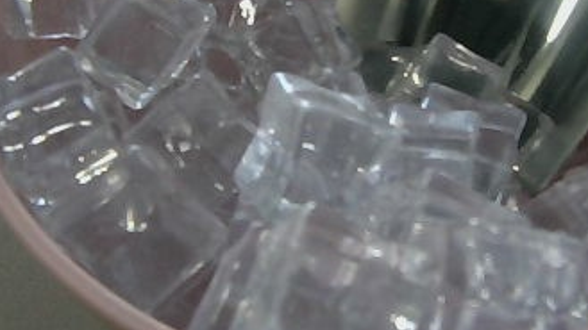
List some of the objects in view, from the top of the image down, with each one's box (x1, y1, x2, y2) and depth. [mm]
1. clear ice cube: [386, 34, 508, 100]; 214 mm
2. clear ice cube: [234, 73, 395, 214]; 172 mm

